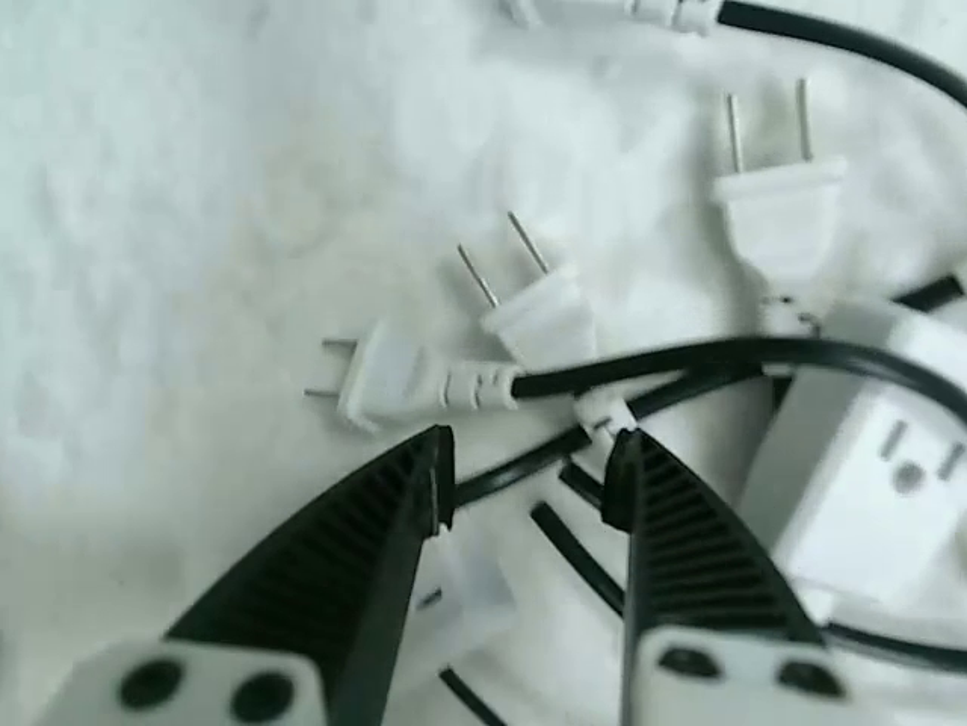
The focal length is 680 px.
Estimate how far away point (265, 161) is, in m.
0.163
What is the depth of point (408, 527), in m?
0.108
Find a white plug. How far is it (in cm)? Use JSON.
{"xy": [780, 210], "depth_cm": 12.5}
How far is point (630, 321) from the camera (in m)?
0.146
